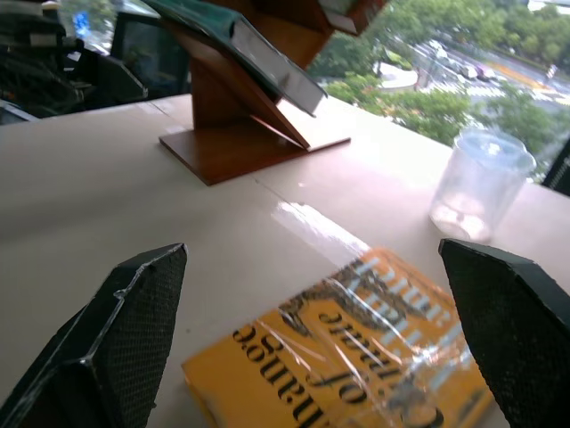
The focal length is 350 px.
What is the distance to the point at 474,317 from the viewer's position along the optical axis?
8.4cm

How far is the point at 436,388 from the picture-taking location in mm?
228

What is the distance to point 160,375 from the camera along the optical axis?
0.078m

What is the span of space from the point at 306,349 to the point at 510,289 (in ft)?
0.647

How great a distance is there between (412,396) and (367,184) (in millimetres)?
334

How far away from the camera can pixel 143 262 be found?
8.0cm

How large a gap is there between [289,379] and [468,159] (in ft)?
1.057

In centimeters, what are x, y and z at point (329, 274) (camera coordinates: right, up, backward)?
(4.6, -5.6, -33.1)

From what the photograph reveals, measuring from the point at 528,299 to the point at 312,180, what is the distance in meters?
0.434

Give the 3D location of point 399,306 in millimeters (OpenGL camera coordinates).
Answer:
(99, -77, -292)

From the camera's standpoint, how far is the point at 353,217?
431 millimetres

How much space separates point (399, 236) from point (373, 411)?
0.231 metres

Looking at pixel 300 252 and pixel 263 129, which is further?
pixel 263 129

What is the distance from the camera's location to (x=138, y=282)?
0.073 metres

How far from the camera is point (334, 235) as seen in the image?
0.394 metres

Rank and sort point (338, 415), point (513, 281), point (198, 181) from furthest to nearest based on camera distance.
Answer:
1. point (198, 181)
2. point (338, 415)
3. point (513, 281)

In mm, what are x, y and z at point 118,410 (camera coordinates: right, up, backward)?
(-29, -35, -63)

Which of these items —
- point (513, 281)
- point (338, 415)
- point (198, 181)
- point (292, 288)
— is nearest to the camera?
point (513, 281)

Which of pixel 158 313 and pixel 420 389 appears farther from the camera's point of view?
pixel 420 389

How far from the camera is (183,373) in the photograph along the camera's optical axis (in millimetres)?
232

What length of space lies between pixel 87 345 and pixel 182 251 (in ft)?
0.141

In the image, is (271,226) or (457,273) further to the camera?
(271,226)

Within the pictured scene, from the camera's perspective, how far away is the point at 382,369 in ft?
0.785
